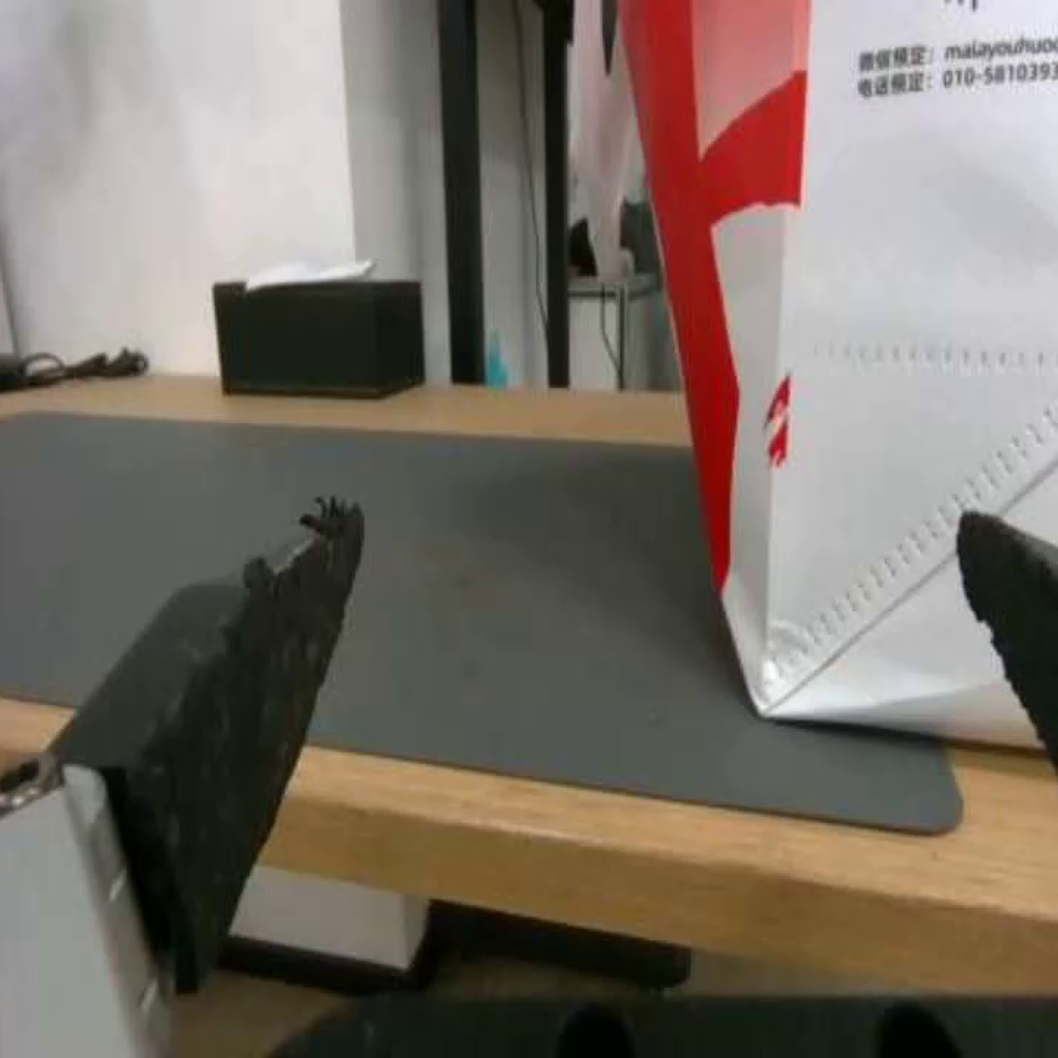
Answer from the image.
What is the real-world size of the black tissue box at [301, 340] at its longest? 226 mm.
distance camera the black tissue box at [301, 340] 788 mm.
